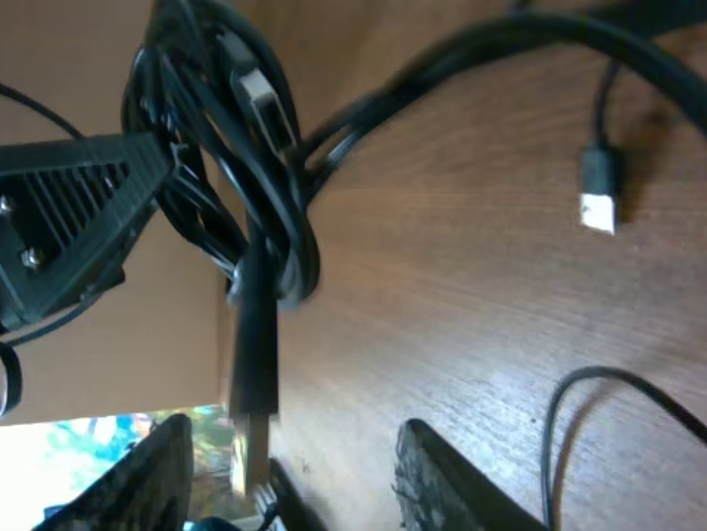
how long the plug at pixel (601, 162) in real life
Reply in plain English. The true length of the plug at pixel (601, 162), not its pixel size, is 32 mm.
